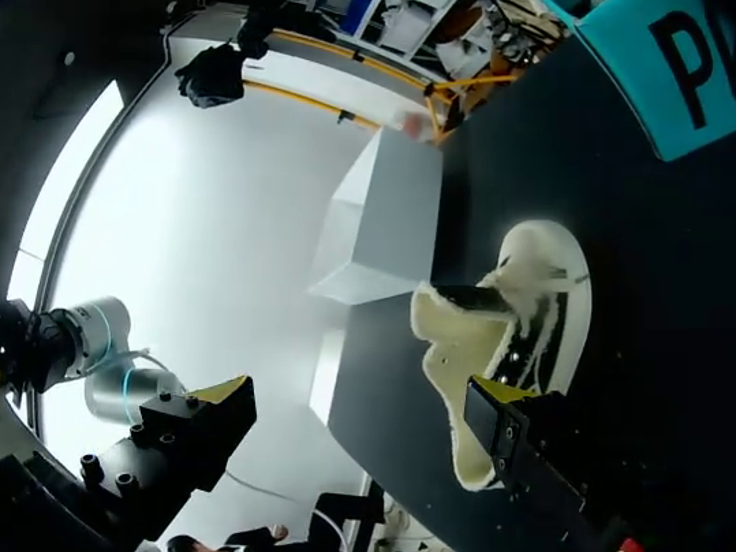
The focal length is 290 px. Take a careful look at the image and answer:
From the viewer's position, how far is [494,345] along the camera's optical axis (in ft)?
0.80

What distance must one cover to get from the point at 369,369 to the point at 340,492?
1482 mm

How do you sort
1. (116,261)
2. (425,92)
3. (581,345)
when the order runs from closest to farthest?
(581,345), (116,261), (425,92)

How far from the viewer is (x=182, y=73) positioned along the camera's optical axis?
3.310 feet

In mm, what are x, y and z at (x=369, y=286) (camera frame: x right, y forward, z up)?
(2, 551, -19)

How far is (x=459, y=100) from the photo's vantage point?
6.306ft

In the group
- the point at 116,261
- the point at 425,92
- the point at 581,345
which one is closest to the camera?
the point at 581,345

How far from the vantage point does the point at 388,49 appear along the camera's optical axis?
175.9cm

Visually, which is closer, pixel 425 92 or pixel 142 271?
pixel 142 271

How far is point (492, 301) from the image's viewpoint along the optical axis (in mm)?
197

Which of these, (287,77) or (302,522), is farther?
(287,77)

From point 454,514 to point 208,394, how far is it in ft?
1.08

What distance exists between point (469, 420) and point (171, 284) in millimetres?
1704

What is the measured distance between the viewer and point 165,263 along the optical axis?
1362 millimetres

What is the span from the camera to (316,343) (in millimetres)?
1601

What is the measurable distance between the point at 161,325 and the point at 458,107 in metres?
2.53

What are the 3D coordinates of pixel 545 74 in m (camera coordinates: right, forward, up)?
(0.266, 0.289, 0.301)

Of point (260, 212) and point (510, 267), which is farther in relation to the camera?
point (260, 212)

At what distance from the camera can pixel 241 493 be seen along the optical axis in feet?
4.04

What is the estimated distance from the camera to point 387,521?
4.391ft

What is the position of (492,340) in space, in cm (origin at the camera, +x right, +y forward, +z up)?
(11.5, 24.6, -6.0)

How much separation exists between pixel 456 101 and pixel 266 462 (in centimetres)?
284.7

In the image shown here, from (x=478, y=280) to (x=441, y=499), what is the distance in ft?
0.95
